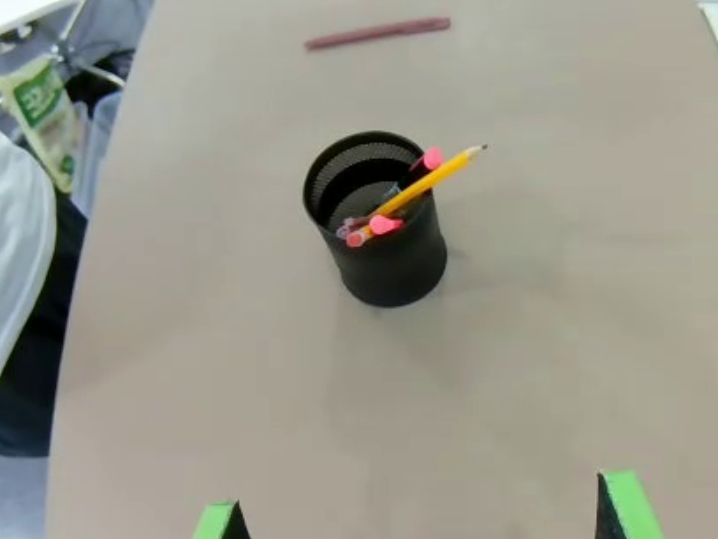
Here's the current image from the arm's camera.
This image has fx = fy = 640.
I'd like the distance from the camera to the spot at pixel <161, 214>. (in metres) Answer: The z-distance from the camera to the spot at pixel <161, 214> is 0.552 metres.
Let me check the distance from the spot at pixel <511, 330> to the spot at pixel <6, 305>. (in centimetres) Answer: The direct distance between the spot at pixel <511, 330> and the spot at pixel <6, 305> works out to 50.3 centimetres.
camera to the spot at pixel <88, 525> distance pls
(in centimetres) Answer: From where the picture was taken, the spot at pixel <88, 525> is about 43.5 centimetres away.
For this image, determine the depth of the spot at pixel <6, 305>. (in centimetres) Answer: Measured from the camera, the spot at pixel <6, 305> is 59.8 centimetres away.
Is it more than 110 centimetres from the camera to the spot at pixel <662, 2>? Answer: No.
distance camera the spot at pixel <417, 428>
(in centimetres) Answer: The distance between the lens and the spot at pixel <417, 428> is 41.9 centimetres.
